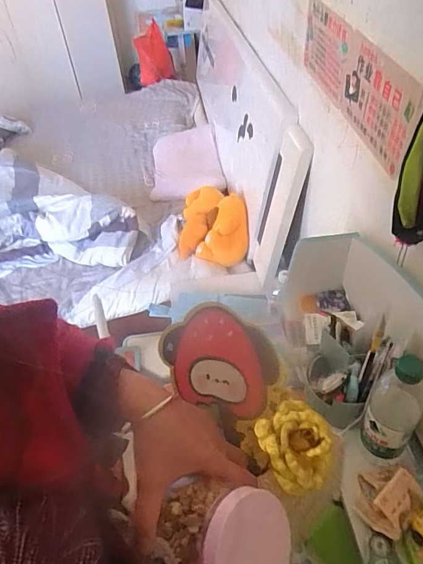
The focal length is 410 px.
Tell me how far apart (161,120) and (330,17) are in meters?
1.595

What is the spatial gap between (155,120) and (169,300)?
1304mm

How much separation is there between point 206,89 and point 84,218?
141.1 centimetres

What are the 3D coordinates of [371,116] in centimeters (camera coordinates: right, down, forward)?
(25.7, -26.6, 64.4)

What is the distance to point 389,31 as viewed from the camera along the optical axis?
77.6 centimetres

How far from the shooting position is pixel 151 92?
2288 millimetres

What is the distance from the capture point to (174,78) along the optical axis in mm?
2351

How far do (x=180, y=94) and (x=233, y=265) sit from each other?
4.519ft

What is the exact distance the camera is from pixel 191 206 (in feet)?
4.803

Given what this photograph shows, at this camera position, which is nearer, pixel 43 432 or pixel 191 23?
pixel 43 432

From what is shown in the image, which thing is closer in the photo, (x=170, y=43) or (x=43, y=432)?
(x=43, y=432)

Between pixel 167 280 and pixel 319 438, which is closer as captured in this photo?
pixel 319 438

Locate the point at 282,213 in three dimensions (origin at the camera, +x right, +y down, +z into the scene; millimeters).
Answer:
(214, -206, 1213)

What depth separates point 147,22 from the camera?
8.099 feet

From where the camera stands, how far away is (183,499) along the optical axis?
1.170 ft

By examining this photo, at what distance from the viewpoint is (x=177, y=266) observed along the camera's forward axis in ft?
4.508

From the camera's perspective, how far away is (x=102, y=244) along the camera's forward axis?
1403 mm

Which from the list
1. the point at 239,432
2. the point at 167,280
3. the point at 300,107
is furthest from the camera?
the point at 167,280

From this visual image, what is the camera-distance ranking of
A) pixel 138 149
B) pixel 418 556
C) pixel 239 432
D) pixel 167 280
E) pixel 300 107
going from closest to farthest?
pixel 239 432
pixel 418 556
pixel 300 107
pixel 167 280
pixel 138 149

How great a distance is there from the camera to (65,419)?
320 millimetres

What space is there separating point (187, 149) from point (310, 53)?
3.280ft

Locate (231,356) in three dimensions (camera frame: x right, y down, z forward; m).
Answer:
(0.020, 0.077, 0.421)

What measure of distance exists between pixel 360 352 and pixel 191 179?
4.271 feet
